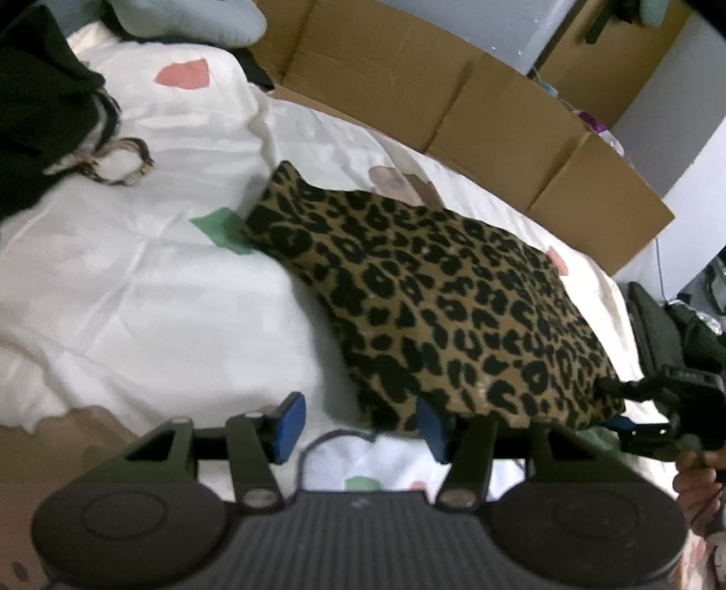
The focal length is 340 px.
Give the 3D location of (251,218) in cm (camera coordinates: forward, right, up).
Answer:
(21.5, -7.5, 6.7)

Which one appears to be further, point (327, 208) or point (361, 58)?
point (361, 58)

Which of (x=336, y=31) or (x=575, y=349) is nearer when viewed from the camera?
(x=575, y=349)

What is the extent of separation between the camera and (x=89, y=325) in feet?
0.47

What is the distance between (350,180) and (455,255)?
14.2 cm

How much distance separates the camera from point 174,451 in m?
0.07

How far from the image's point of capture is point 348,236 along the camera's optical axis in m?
0.25

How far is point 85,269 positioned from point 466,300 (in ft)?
0.87

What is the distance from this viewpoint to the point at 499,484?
19.4 centimetres

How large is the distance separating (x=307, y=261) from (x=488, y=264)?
0.15 meters

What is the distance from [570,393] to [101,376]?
32.3 cm

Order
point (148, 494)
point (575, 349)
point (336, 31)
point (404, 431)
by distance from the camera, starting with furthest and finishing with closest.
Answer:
point (336, 31)
point (575, 349)
point (404, 431)
point (148, 494)

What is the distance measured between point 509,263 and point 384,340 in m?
0.15

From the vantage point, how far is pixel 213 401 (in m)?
0.15

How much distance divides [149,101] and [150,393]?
0.988ft

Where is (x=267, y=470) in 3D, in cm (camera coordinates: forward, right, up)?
(6.8, -2.1, -3.5)

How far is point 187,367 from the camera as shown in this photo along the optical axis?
15.9 cm

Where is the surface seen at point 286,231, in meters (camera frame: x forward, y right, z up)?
(0.217, -0.049, 0.057)

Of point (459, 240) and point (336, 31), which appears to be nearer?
point (459, 240)

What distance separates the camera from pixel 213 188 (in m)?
0.24

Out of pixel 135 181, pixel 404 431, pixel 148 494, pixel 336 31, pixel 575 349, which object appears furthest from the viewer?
pixel 336 31

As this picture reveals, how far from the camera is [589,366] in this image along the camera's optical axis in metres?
0.26

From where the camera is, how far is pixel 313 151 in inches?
13.07
